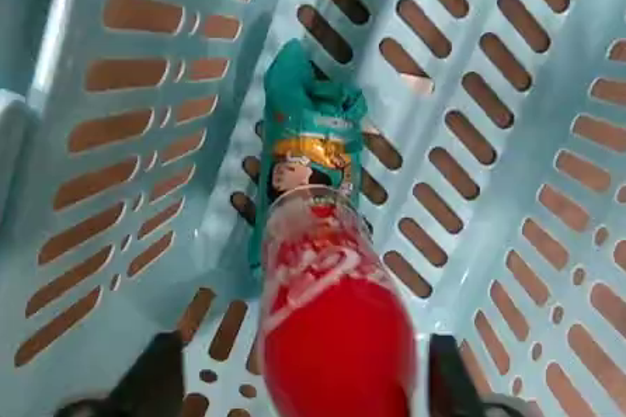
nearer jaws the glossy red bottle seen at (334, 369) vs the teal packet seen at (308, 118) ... the glossy red bottle
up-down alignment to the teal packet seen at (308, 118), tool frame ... 6.7 cm up
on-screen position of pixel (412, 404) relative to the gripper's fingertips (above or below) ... below
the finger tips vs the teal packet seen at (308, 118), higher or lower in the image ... lower
